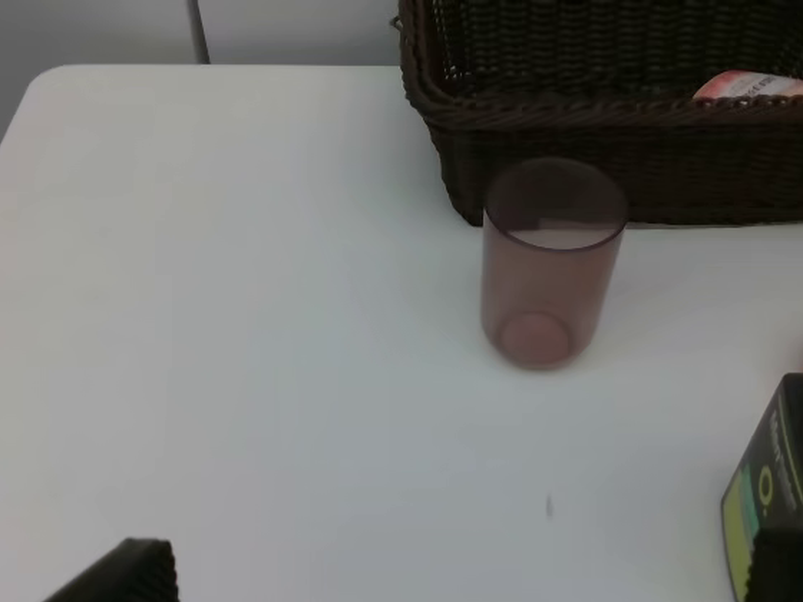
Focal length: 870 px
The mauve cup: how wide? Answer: 6 cm
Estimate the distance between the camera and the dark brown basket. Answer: 47 cm
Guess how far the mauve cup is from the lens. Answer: 40 cm
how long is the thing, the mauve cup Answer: 11 cm
